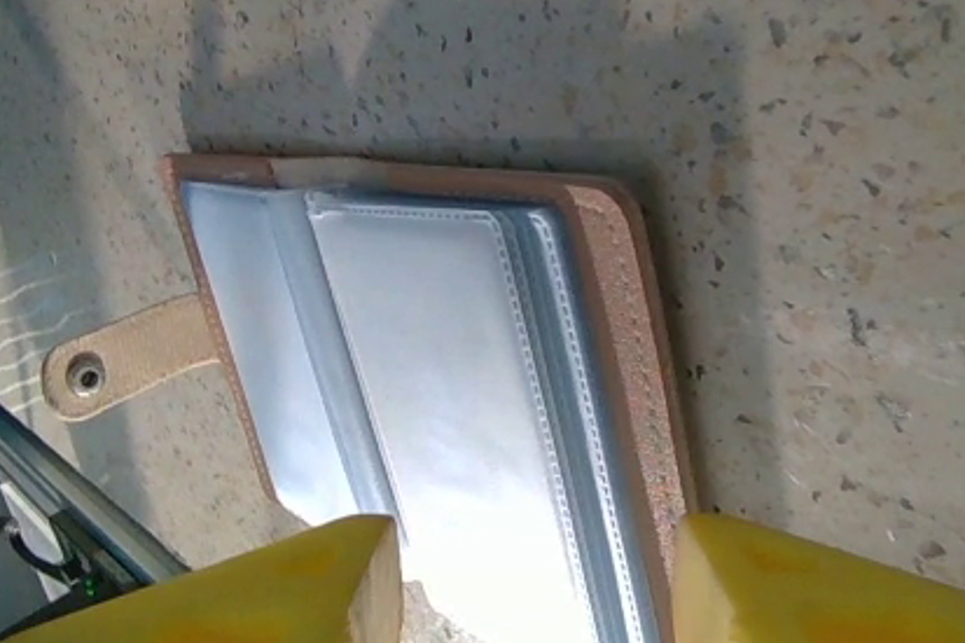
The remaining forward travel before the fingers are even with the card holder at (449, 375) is 0.07 m.
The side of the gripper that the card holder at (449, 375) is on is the left.
